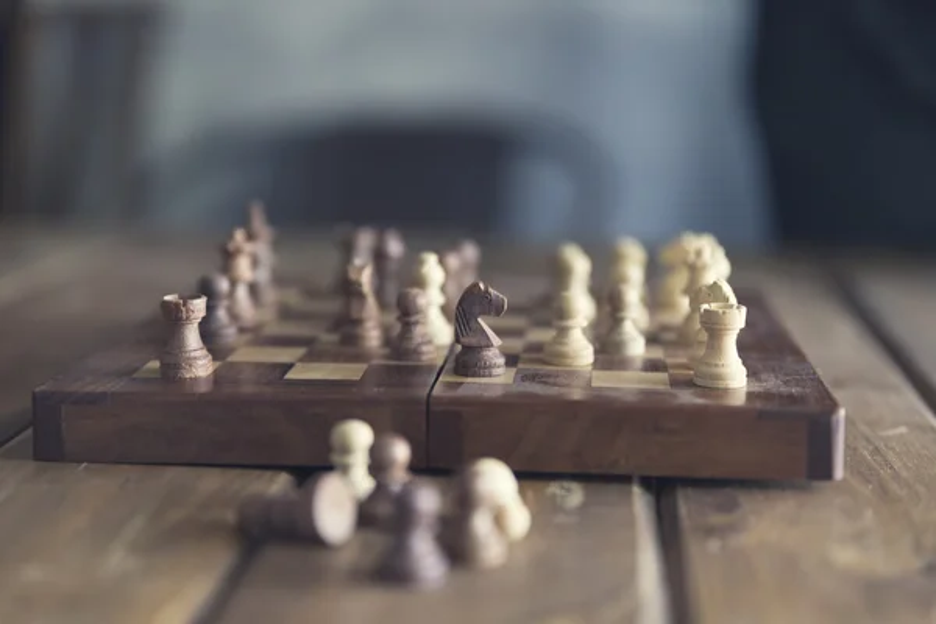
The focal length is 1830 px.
Hey, how wide's the chess piece near column 303, row 514?
-> 1.8 cm.
Please, the length of the dark knight chess piece near column 479, row 333?
[A] 3.6 cm
[B] 1.8 cm
-> A
